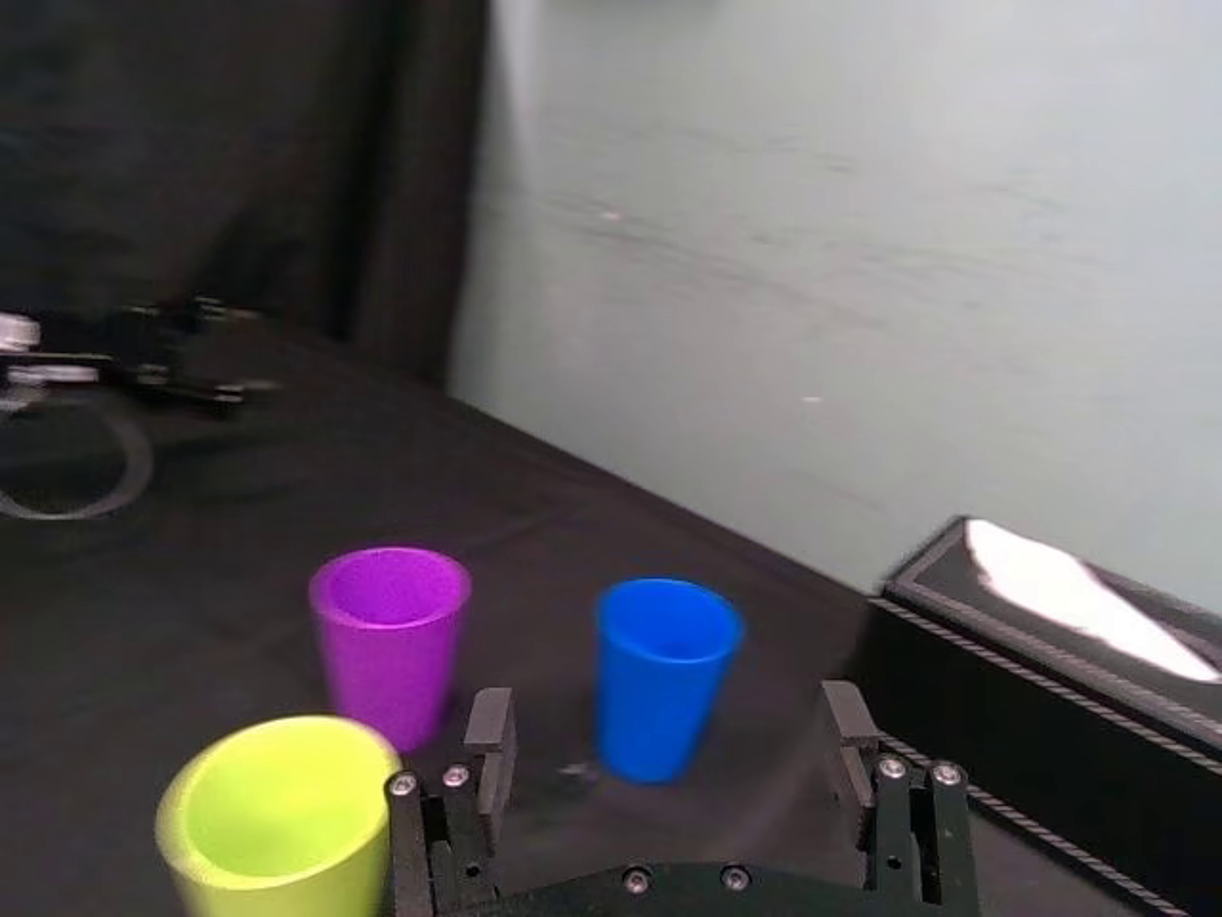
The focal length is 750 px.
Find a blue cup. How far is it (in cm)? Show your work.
Location: (669, 631)
Opposite edges: (671, 579), (671, 778)
Apparent size = 778 - 579 = 199 px
Real size ≈ 9.4 cm
Distance = focal length × real size / apparent size = 750 × 9.4 / 199 = 35.4 cm
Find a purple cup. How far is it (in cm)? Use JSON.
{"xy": [388, 602], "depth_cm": 37.0}
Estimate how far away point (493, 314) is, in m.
1.10
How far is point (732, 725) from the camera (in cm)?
40.3
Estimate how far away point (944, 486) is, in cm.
73.7
